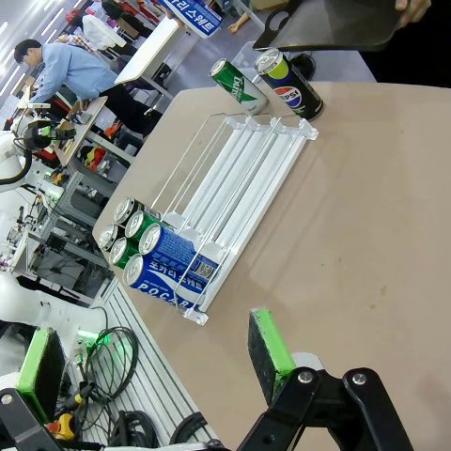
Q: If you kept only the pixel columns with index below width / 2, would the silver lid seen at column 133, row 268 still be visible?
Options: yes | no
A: yes
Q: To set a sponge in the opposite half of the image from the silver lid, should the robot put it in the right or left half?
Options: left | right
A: right
